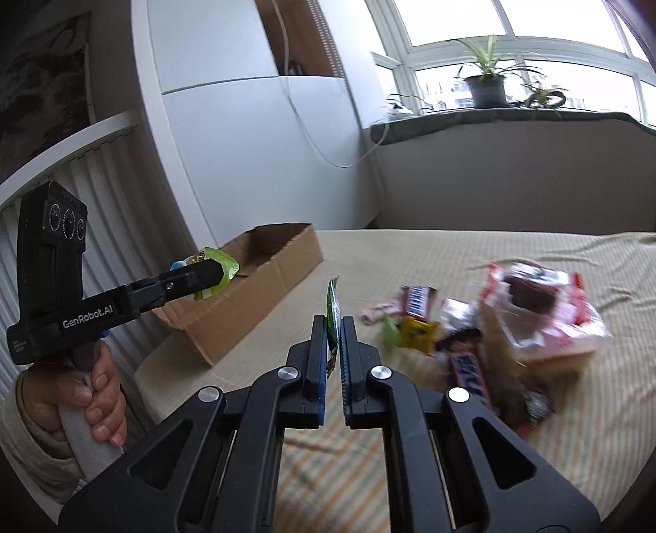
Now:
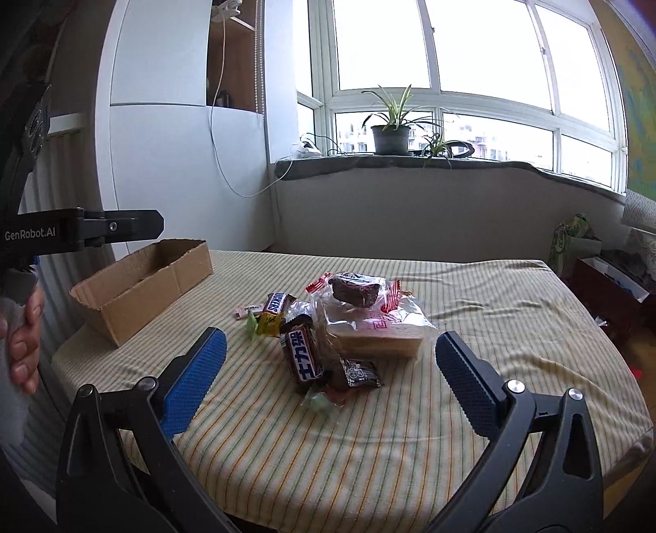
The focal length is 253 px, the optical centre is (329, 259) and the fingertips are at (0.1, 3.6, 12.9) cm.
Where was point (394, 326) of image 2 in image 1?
[578, 338]
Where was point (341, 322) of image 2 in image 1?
[529, 343]
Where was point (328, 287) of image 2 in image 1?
[501, 287]
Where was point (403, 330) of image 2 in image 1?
[584, 342]
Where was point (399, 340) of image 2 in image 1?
[578, 354]
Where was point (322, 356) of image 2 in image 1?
[496, 384]
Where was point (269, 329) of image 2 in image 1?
[418, 344]
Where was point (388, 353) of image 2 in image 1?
[564, 371]
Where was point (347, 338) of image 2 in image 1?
[532, 362]
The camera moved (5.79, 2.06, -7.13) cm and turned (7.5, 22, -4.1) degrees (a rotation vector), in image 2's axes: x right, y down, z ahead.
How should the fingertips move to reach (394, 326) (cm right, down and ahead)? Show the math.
Match in image 1: (578, 338)
Lens distortion: too large to triangulate
Depth by eye ≈ 21.9 cm
Right of the camera ≈ 5.9 cm
Down from the camera ≈ 6.1 cm
Offset = (right, down, depth) − fingertips = (5.9, 6.1, 21.9) − (0.1, 3.6, 12.9) = (5.8, 2.5, 9.0) cm
Is that point where the fingertips would close? no
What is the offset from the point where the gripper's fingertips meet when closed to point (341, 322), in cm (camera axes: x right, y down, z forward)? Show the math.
Match in image 1: (529, 343)
Lens distortion: too large to triangulate
Depth by eye ≈ 21.7 cm
Right of the camera ≈ 1.1 cm
Down from the camera ≈ 5.6 cm
Offset = (right, down, depth) − fingertips = (1.1, 5.6, 21.7) − (0.1, 3.6, 12.9) = (1.0, 2.0, 8.8) cm
Is that point where the fingertips would close? no
